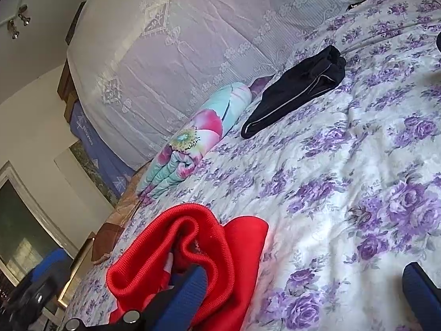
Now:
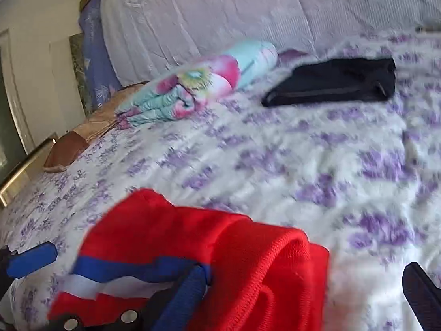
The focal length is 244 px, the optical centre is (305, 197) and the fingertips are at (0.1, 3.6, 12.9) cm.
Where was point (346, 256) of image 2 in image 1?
[285, 221]
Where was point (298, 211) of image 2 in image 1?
[259, 205]
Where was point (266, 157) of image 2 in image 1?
[245, 177]
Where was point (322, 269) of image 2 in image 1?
[259, 234]
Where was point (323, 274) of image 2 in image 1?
[263, 238]
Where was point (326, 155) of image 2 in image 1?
[281, 154]
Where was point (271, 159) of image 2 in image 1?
[247, 177]
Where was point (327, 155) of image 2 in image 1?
[281, 154]
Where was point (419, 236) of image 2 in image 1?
[347, 183]
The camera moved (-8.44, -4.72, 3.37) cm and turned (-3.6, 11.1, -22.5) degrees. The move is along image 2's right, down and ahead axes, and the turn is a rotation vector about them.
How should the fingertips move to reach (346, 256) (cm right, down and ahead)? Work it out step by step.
Same point in image 1: (285, 221)
Lens distortion: small
Without the rotation = (285, 221) rotated by (3.6, -11.1, 22.5) degrees = (232, 187)
Disparity in x = 232 - 346 = -114 px
Pixels from centre = 232 - 305 = -73 px
Depth = (focal length * move right - pixels from centre * move ahead) / disparity = (244 * (-8.44) - (-73) * 3.37) / (-114) = (-2059.36 - (-246.01)) / (-114) = -1813.35 / (-114) = 15.9 cm
Right of the camera ~ 2.7 cm
Down from the camera ~ 4.0 cm
From the fingertips = (right, down, depth) - fingertips = (2.7, 4.0, 15.9) - (0.1, 3.6, 12.9) = (2.6, 0.4, 3.0) cm
Between the fingers? no
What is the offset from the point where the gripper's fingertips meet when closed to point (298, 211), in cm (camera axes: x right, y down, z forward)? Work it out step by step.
Same point in image 1: (259, 205)
Lens distortion: small
Without the rotation = (259, 205) rotated by (3.6, -11.1, 22.5) degrees = (212, 161)
Disparity in x = 212 - 298 = -86 px
Pixels from centre = 212 - 305 = -93 px
Depth = (focal length * move right - pixels from centre * move ahead) / disparity = (244 * (-8.44) - (-93) * 3.37) / (-86) = (-2059.36 - (-313.41)) / (-86) = -1745.95 / (-86) = 20.3 cm
Right of the camera = (x - centre x) * depth / focal length = (298 - 305) * 20.3 / 244 = -0.6 cm
Down from the camera = (y - centre y) * depth / focal length = (211 - 197) * 20.3 / 244 = 1.2 cm
From the fingertips = (right, down, depth) - fingertips = (-0.6, 1.2, 20.3) - (0.1, 3.6, 12.9) = (-0.7, -2.4, 7.4) cm
Between the fingers? no
